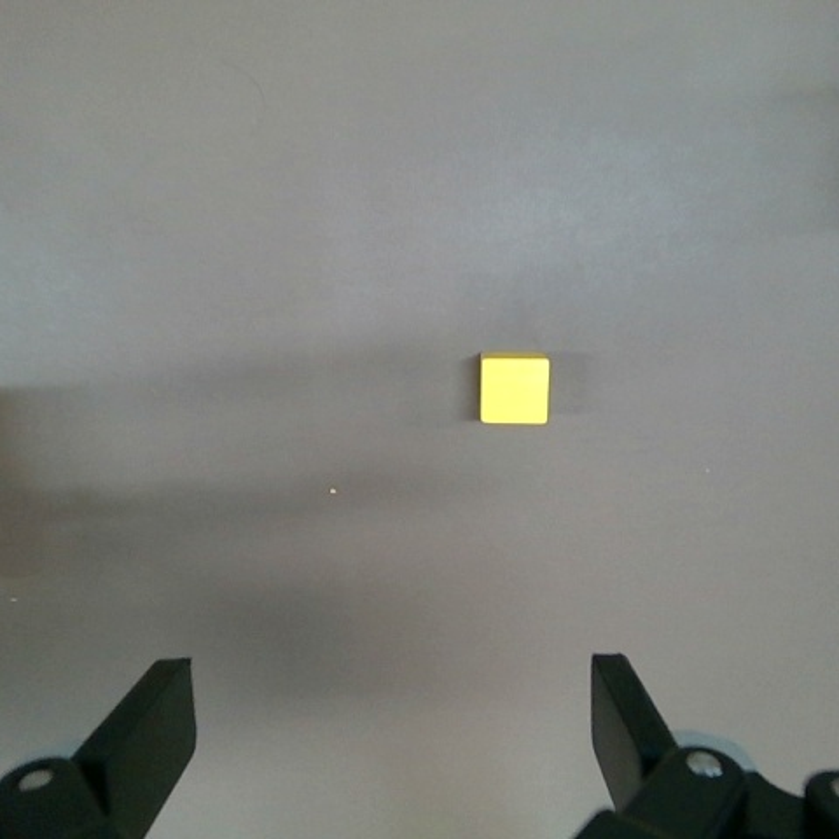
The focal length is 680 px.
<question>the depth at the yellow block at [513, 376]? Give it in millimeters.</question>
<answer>About 513 mm.</answer>
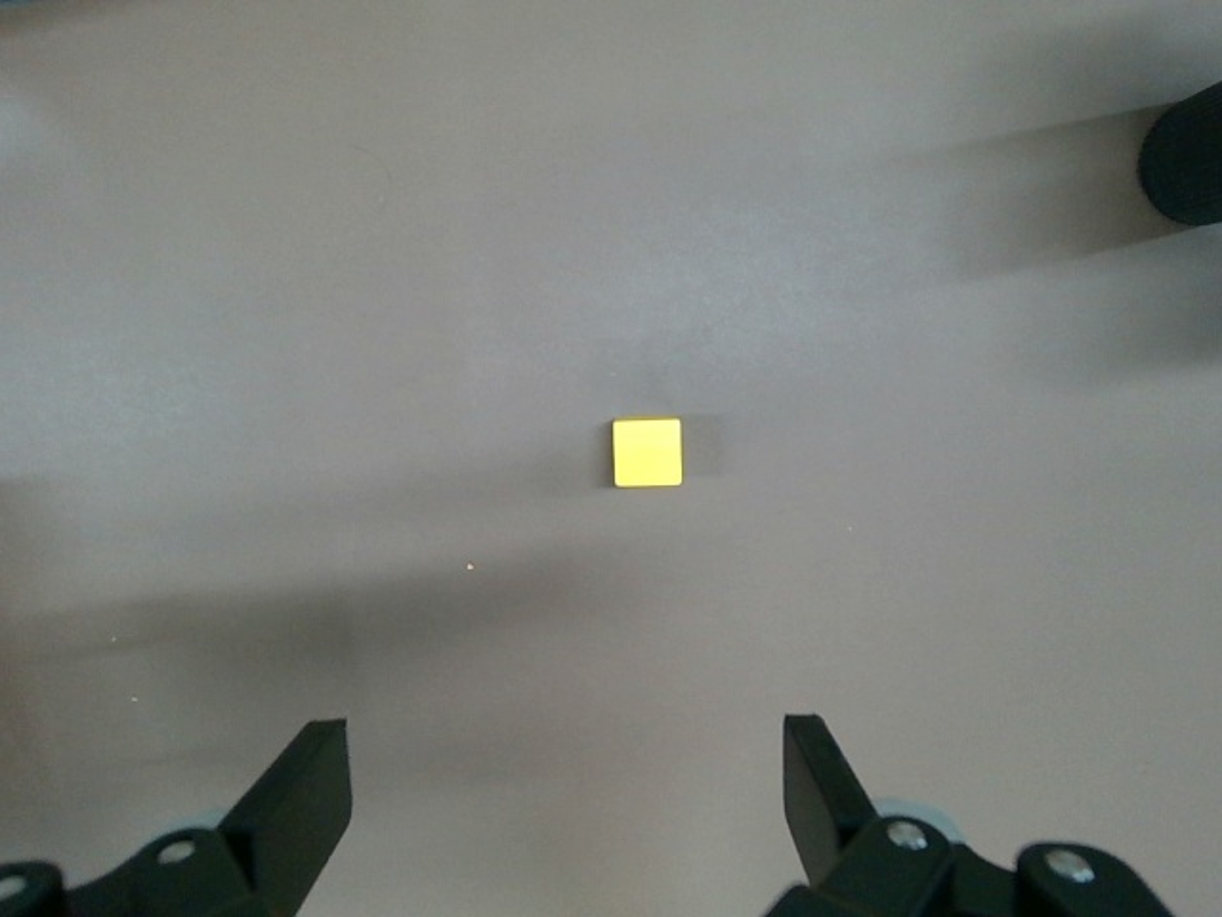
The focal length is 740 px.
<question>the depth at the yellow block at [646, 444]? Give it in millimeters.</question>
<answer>About 561 mm.</answer>
